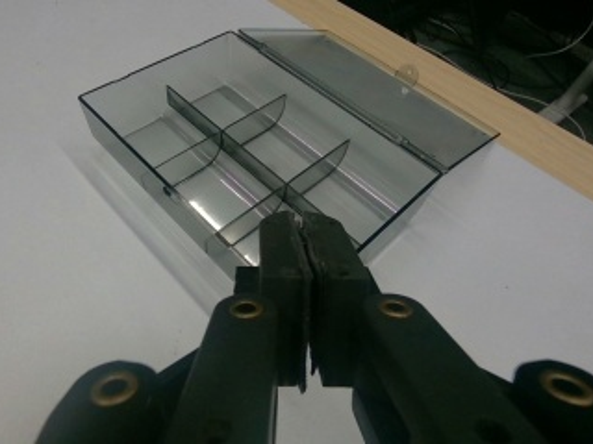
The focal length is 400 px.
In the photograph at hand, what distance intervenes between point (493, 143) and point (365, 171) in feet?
0.374

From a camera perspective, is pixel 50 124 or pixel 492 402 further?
pixel 50 124

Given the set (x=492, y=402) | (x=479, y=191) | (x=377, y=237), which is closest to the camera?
(x=492, y=402)

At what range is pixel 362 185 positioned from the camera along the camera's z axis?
27.7cm

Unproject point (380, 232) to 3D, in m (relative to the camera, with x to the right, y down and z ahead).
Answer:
(0.041, 0.005, 0.203)

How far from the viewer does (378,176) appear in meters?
0.284

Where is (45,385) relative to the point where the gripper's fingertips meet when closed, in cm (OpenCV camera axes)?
(-11.6, 7.0, 6.5)

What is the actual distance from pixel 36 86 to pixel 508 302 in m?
0.361

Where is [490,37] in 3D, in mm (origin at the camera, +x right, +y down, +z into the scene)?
(786, -753, 1704)

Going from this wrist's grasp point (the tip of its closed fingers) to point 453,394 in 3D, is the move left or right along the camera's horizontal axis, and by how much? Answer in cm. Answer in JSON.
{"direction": "right", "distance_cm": 2.1}

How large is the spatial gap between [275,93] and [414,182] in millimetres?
125

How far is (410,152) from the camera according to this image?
245 mm

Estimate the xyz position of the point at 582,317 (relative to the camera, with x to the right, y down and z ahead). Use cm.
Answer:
(16.3, 5.5, 24.4)

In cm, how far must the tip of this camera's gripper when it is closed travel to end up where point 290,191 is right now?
13.2

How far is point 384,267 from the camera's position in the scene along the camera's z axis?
24.4 cm

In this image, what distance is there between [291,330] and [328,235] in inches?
0.95

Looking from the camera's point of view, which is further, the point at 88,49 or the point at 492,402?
the point at 88,49

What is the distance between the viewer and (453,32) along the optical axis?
1735 millimetres

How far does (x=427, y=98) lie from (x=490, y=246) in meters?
0.145

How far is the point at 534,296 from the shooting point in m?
0.247

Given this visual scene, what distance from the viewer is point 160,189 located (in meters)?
0.216

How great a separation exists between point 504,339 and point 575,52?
1.905m

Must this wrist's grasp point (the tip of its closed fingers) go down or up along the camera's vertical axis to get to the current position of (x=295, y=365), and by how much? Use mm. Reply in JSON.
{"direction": "down", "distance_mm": 22}

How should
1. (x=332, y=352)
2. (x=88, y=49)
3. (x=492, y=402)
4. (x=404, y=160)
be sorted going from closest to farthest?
(x=492, y=402)
(x=332, y=352)
(x=404, y=160)
(x=88, y=49)

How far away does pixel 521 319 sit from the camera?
9.33 inches

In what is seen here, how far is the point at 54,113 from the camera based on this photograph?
28.0 centimetres

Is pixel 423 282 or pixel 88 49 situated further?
pixel 88 49
